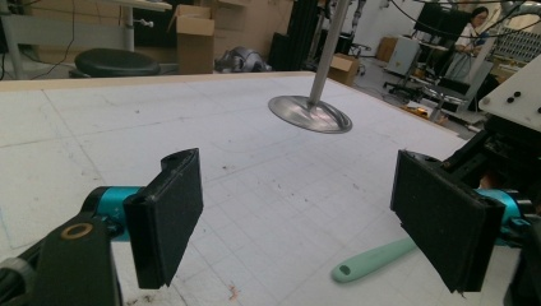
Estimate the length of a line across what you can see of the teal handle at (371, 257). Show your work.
Real size ≈ 1.6 cm
Edge pixels: (369, 250), (377, 270)
Size in pixels = √((377 - 369)² + (270 - 250)²) = 22 px
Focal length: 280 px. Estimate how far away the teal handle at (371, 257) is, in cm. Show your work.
Distance = focal length · real size / size in pixels = 280 · 1.6 / 22 = 20.4 cm
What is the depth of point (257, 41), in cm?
321.3
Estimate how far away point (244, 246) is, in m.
0.21
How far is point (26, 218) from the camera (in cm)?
18.8
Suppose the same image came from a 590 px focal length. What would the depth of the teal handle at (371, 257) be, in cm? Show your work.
Distance = focal length · real size / size in pixels = 590 · 1.6 / 22 = 42.9 cm
